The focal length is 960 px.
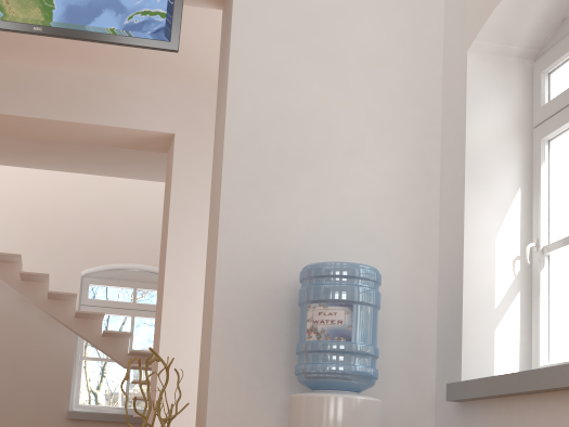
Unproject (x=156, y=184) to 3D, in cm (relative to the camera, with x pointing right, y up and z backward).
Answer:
(-150, 34, -1125)

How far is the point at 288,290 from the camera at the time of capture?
184 inches

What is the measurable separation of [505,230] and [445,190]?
0.39 metres

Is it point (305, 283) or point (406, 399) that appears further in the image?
point (406, 399)

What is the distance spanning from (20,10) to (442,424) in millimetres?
2822

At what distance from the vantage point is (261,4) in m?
4.99

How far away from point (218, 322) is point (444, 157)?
1431 millimetres

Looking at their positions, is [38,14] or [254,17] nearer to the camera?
[38,14]

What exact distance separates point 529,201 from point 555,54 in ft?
2.25

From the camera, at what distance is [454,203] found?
477 cm

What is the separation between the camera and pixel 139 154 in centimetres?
914

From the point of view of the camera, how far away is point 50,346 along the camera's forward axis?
10523 mm

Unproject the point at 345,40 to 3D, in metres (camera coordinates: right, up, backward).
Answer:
(0.30, 0.88, -5.05)

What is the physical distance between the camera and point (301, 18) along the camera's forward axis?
5024mm

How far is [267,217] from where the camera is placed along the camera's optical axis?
15.5ft

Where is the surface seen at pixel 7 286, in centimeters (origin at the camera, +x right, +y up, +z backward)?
(-312, -81, -1057)

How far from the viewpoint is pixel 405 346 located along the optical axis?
15.5 ft

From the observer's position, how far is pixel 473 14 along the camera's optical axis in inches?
190

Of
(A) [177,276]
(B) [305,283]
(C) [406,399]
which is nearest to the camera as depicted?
(B) [305,283]

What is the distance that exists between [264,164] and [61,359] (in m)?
6.48

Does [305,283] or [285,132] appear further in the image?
[285,132]

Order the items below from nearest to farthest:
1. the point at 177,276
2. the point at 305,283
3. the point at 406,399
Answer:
1. the point at 305,283
2. the point at 406,399
3. the point at 177,276

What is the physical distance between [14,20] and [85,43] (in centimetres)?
219
